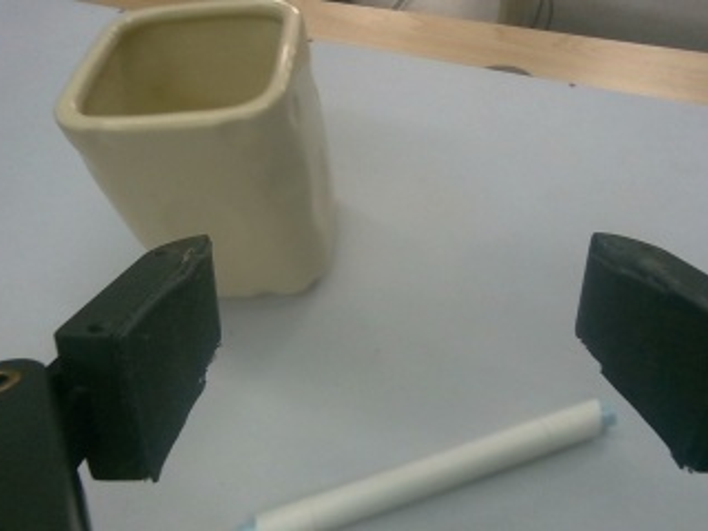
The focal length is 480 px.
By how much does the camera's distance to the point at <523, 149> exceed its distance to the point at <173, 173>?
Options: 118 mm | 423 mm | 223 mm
118 mm
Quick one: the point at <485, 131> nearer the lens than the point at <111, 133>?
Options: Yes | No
No
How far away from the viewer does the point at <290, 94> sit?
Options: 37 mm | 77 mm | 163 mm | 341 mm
163 mm
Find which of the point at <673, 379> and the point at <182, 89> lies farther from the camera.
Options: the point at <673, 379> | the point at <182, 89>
the point at <182, 89>
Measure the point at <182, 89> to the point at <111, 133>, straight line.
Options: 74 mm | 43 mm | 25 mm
74 mm
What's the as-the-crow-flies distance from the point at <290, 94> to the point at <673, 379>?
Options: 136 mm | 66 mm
136 mm
